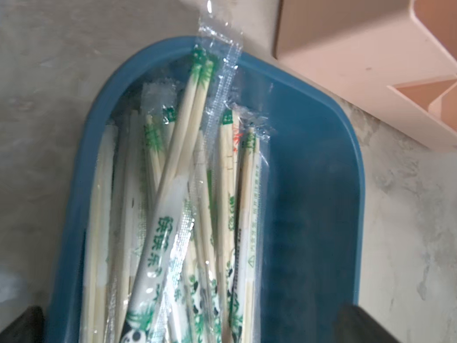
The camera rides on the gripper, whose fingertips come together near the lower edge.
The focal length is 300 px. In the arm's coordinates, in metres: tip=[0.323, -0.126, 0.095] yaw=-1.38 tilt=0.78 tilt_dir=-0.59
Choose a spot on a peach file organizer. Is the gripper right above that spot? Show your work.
Peach file organizer: pixel (393, 31)
Where the gripper would land: (159, 294)
Gap right in the picture ≈ 0.121 m
Gap up in the picture ≈ 0.116 m
Picture right, in the arm's axes = (cos(yaw), sin(yaw)) = (cos(-1.38), sin(-1.38)) = (0.190, -0.982)
Picture up, in the arm's axes = (-sin(yaw), cos(yaw)) = (0.982, 0.190)
Move = gap right * picture right + gap up * picture up = 0.121 * (0.190, -0.982) + 0.116 * (0.982, 0.190) = (0.137, -0.097) m
Target = tip + move = (0.323, -0.126) + (0.137, -0.097) = (0.460, -0.223) m
Distance to move = sqrt(0.137^2 + (-0.097)^2) = 0.168 m
Lined up (within 0.02 m)? 0.168 >= 0.02, so no
